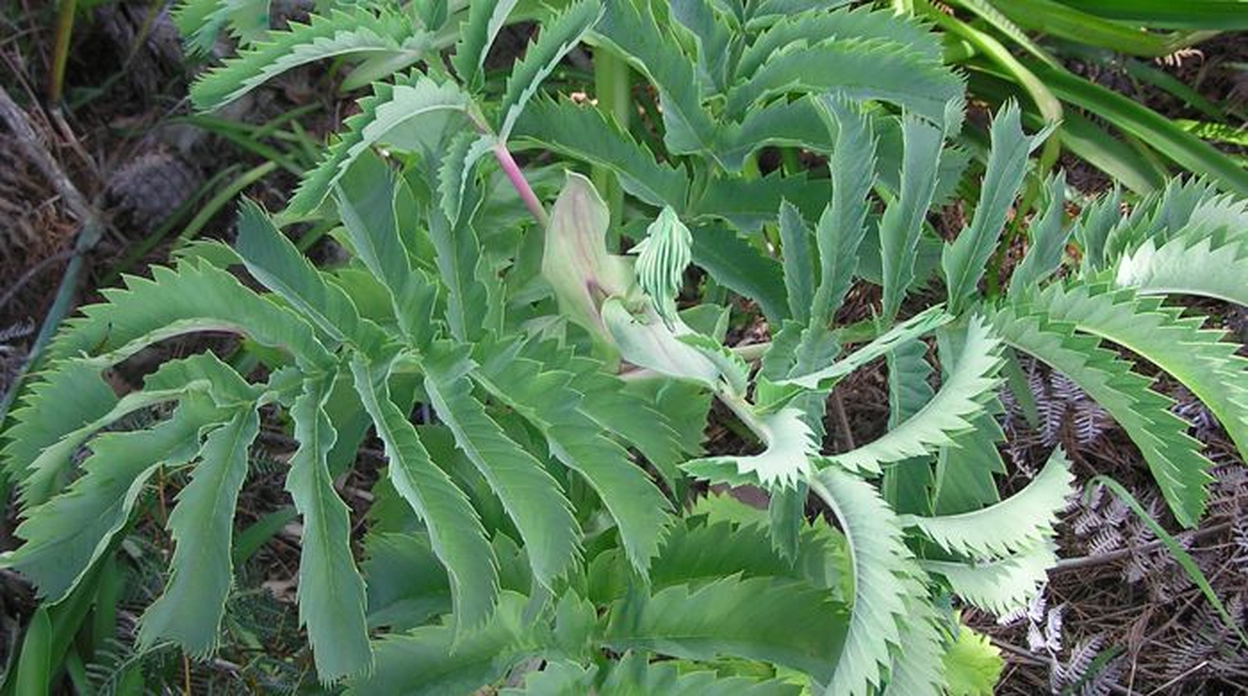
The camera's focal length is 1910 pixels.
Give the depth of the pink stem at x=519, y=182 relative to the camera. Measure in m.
In camera coordinates, the pink stem at x=519, y=182 has a depth of 0.954 metres.
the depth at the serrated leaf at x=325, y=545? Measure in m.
The scene depth at the serrated leaf at x=325, y=545 is 0.834 metres.
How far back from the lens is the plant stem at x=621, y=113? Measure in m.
The plant stem at x=621, y=113 appears at a camera distance of 1.163 metres.
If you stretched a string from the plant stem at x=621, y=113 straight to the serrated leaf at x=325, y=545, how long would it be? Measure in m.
The Euclidean distance from the plant stem at x=621, y=113 to the serrated leaf at x=325, y=545 measures 0.422 metres.
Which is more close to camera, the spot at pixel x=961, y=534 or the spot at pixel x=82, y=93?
Of the spot at pixel x=82, y=93 and the spot at pixel x=961, y=534, the one nearer the lens is the spot at pixel x=961, y=534.
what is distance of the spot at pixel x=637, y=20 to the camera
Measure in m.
Relative to the camera, the spot at pixel x=637, y=20 sits at a depth of 0.936 metres.
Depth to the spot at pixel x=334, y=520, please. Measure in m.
The spot at pixel x=334, y=520 has a depth from the camera of 0.838 metres.
